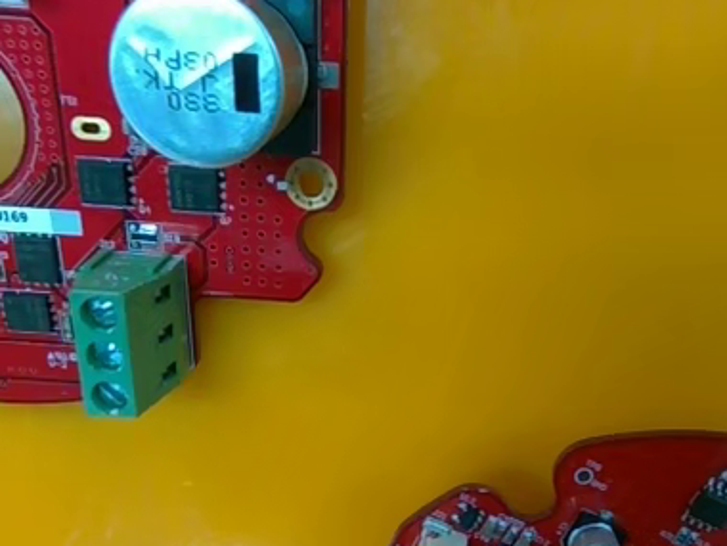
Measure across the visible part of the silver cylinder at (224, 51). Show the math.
Actual span ≈ 1.8 cm
Edge pixels: (133, 127), (274, 10)
Span in pixels = √((274 - 133)² + (127 - 10)²) = 183 px
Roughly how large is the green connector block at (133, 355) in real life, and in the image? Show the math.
Actual span ≈ 1.9 cm
Edge pixels: (125, 254), (138, 414)
Span in pixels = √((138 - 125)² + (414 - 254)²) = 161 px
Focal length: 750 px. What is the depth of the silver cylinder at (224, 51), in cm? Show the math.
Distance = focal length × actual span / span in pixels = 750 × 1.8 / 183 = 7.4 cm
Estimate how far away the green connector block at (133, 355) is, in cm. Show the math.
Distance = focal length × actual span / span in pixels = 750 × 1.9 / 161 = 8.9 cm
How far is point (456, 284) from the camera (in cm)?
9.9
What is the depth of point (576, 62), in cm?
9.0
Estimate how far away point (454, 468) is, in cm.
10.7
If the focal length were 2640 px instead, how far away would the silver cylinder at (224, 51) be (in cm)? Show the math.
Distance = focal length × actual span / span in pixels = 2640 × 1.8 / 183 = 26.0 cm
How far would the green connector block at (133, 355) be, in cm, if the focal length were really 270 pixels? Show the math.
Distance = focal length × actual span / span in pixels = 270 × 1.9 / 161 = 3.2 cm
